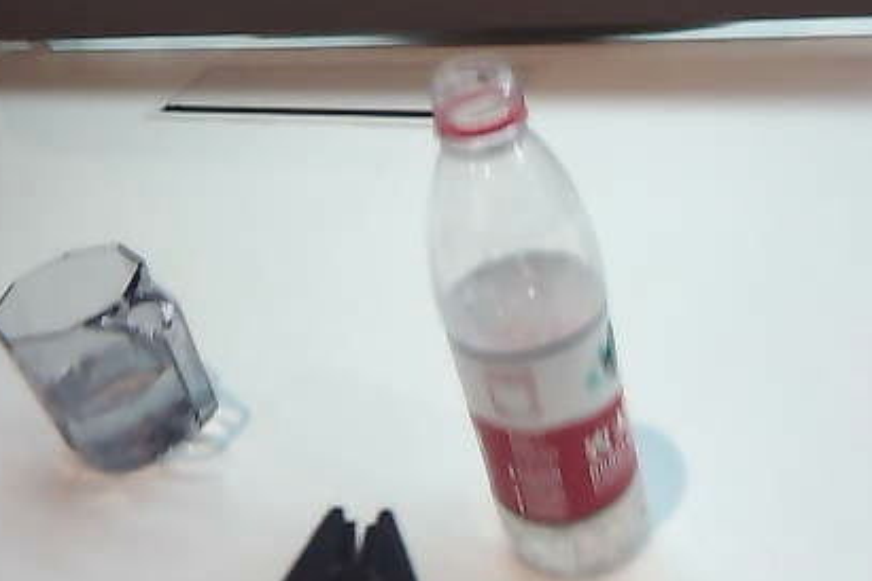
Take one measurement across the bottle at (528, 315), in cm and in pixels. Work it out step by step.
Physical size ≈ 5.9 cm
Edge pixels: (446, 331), (606, 301)
Size in the image = √((606 − 446)² + (331 − 301)²) = 163 px
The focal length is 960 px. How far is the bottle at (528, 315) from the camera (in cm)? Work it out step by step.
Distance from the camera = focal length × physical size / size in the image = 960 × 5.9 / 163 = 34.7 cm
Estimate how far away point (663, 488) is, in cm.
43.7
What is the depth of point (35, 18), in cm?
115.3
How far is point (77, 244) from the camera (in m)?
0.760
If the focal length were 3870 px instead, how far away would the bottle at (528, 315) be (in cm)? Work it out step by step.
Distance from the camera = focal length × physical size / size in the image = 3870 × 5.9 / 163 = 140.1 cm
